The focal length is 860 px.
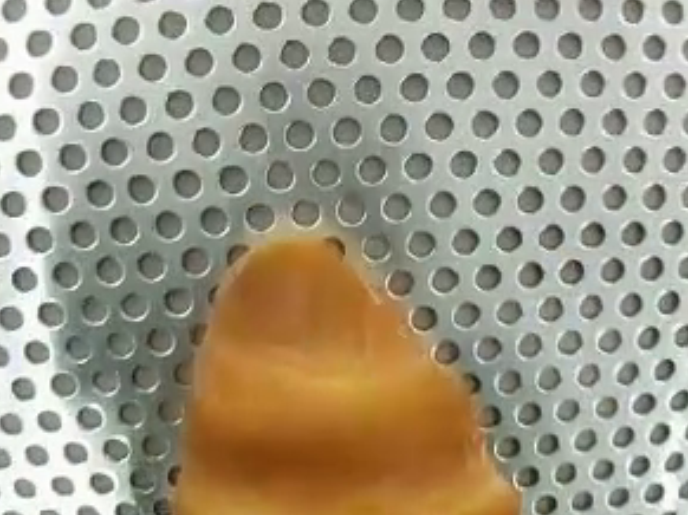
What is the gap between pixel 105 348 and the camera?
6.02 inches

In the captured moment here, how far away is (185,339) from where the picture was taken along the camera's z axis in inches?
6.05

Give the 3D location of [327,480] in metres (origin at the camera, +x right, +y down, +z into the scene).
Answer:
(-0.002, 0.033, 0.123)

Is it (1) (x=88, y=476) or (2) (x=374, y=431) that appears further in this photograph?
(1) (x=88, y=476)

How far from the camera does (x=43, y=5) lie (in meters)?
0.140

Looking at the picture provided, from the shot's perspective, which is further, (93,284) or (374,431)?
(93,284)

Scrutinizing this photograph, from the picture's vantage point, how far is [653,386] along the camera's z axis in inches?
6.38

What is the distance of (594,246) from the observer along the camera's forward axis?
0.513ft

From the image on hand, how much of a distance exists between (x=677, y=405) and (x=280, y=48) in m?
0.105

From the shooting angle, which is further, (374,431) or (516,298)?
(516,298)

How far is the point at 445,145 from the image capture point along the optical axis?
5.88 inches

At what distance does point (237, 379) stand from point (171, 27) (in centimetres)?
6.2

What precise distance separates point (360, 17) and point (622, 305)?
7.3cm

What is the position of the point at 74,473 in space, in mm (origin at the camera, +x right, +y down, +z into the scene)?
(-53, 41, 157)

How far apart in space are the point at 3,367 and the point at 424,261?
8.1cm

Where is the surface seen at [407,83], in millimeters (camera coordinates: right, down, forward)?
(11, -31, 149)

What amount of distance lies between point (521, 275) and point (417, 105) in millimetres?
37

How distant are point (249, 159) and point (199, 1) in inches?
1.14

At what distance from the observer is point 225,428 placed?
127 millimetres

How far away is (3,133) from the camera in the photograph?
14.4 cm

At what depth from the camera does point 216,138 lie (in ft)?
0.486
